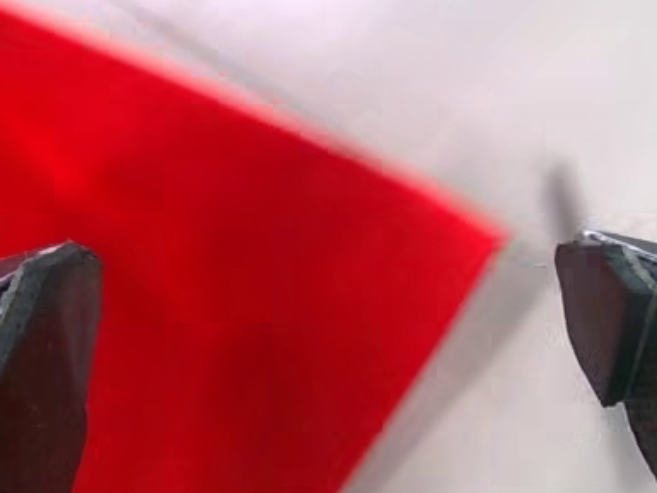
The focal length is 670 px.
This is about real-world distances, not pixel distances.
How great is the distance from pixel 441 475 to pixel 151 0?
0.463ft

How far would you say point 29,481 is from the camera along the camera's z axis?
6.8 centimetres

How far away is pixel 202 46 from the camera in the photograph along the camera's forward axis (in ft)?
0.562

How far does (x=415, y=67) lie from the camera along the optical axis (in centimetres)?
16.8

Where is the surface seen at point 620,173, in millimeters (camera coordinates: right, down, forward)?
(67, -17, 158)

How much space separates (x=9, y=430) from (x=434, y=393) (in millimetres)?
94

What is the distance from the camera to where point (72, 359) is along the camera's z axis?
0.273 feet

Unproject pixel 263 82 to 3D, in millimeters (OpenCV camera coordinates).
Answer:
(-17, -41, 165)

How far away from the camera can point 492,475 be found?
0.449 feet

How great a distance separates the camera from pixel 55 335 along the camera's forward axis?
0.249 ft

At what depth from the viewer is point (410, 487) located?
0.445 ft

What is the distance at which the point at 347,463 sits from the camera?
0.445 ft

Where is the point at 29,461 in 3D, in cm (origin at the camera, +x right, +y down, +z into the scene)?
(-3.1, 2.2, 6.8)

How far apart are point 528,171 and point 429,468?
69mm

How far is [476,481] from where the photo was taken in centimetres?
13.7
